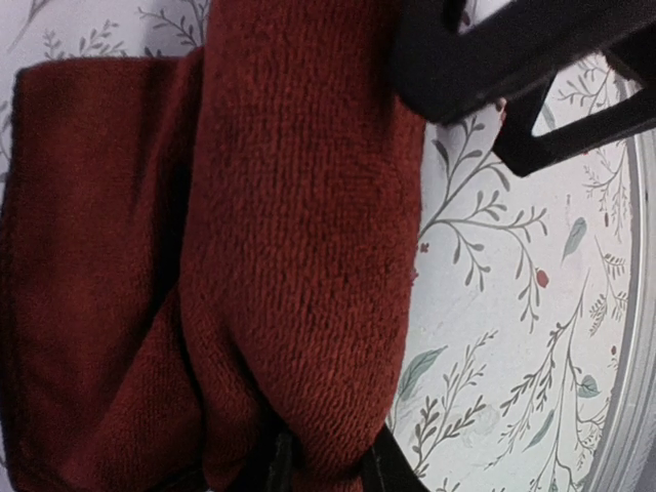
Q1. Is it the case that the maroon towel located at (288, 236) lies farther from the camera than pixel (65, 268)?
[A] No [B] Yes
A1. A

